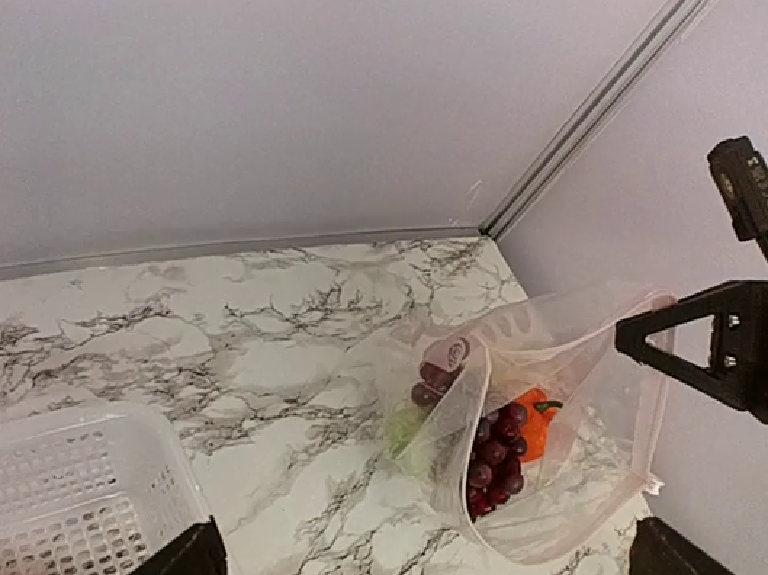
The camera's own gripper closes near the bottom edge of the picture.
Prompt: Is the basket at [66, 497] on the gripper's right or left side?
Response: Left, that's it.

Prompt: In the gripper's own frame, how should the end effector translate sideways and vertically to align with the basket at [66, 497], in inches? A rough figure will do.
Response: You'd move 11 in to the left and 7 in down.

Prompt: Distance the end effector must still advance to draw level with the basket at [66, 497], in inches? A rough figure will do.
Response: That'd be 6 in.

